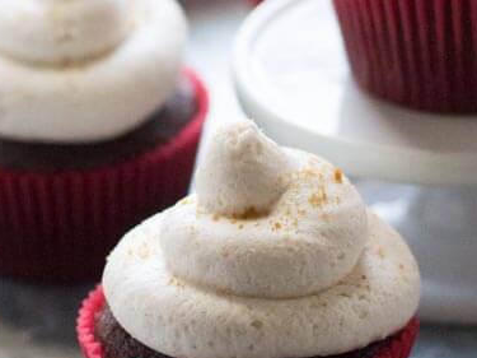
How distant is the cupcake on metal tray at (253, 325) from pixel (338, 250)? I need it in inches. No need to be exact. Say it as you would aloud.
one inch

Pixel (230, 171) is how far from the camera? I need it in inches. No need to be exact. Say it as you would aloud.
twenty-one inches

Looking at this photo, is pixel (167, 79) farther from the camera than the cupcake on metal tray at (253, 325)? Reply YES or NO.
YES

